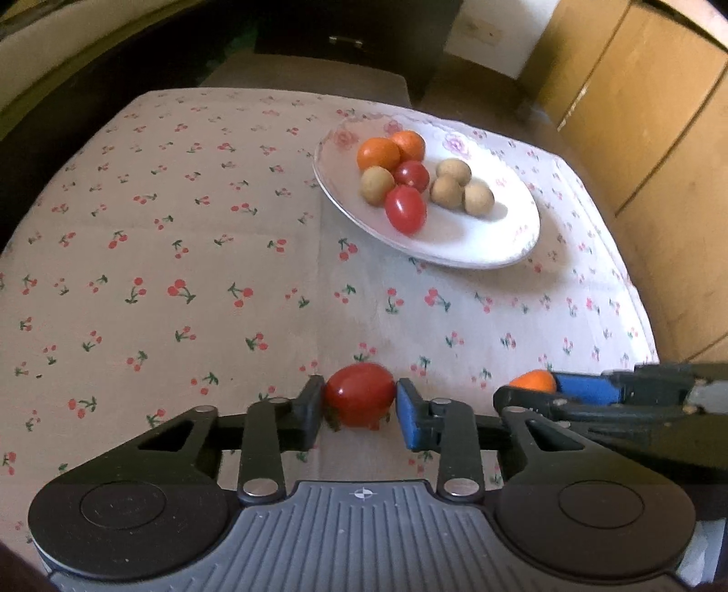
viewer distance to the point at (567, 439): 0.073m
farther object (the point at (340, 556) | the point at (500, 102)): The point at (500, 102)
estimated depth of the point at (304, 213): 0.237m
distance camera to the point at (308, 281): 0.208m
the point at (513, 330) camera range: 0.224m
camera range to the point at (554, 70): 0.879m
